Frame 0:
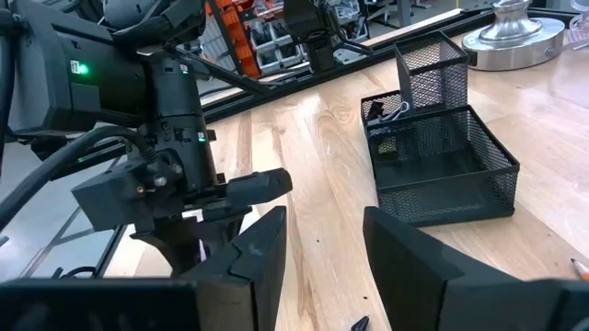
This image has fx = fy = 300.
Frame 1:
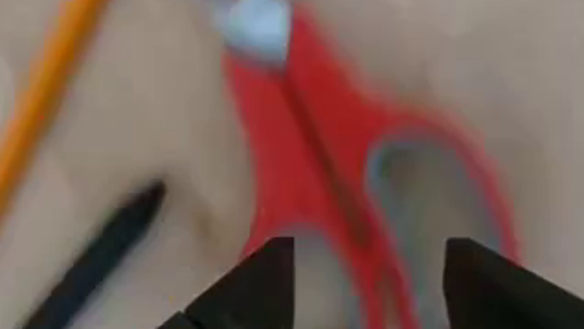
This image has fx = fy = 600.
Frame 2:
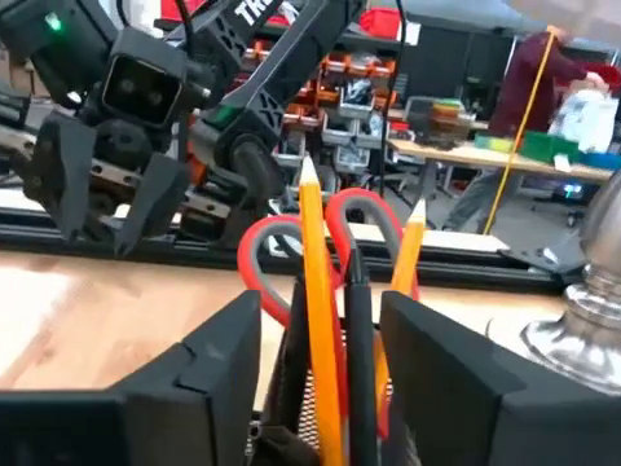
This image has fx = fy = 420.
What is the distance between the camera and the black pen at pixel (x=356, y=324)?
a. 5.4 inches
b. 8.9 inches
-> a
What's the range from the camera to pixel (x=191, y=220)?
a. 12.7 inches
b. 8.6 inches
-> a
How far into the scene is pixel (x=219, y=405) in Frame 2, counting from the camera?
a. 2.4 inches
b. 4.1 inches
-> a
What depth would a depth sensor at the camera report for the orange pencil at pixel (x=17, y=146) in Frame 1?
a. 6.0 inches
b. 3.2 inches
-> a
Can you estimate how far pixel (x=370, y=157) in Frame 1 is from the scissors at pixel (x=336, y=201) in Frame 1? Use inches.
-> 0.5 inches
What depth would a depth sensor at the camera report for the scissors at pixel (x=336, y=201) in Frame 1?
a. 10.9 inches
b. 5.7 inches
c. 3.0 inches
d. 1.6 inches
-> b
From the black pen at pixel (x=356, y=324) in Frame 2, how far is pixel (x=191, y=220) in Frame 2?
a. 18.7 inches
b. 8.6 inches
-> b
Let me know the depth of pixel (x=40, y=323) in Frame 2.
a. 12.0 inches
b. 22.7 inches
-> a
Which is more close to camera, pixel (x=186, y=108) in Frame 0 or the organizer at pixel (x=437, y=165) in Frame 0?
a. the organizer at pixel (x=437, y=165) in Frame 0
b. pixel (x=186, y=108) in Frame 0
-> b
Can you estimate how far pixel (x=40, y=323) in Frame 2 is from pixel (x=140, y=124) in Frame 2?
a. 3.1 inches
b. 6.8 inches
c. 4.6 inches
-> b
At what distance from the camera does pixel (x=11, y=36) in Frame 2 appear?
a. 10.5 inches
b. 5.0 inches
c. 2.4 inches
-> a
